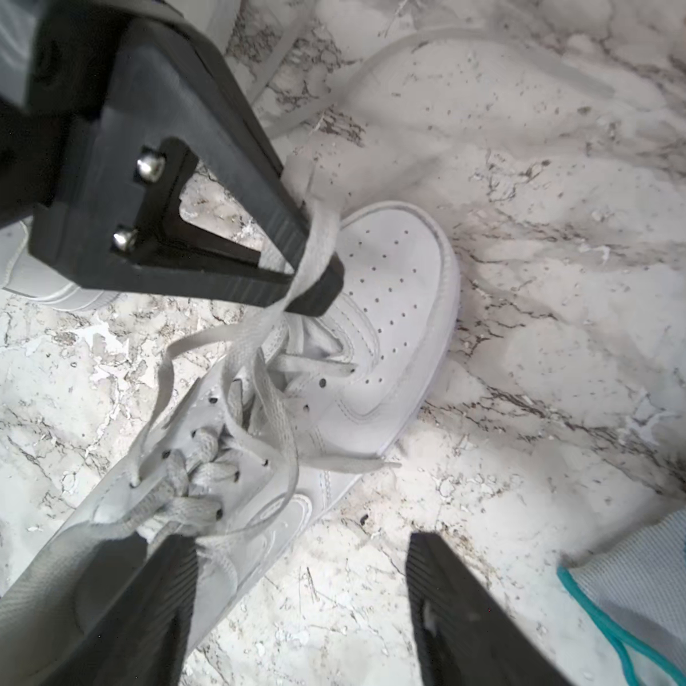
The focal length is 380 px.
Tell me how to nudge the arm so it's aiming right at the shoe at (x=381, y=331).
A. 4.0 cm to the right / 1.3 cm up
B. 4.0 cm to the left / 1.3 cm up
A.
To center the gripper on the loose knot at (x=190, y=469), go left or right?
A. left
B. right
A.
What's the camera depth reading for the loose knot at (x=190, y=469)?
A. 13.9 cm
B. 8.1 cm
A.
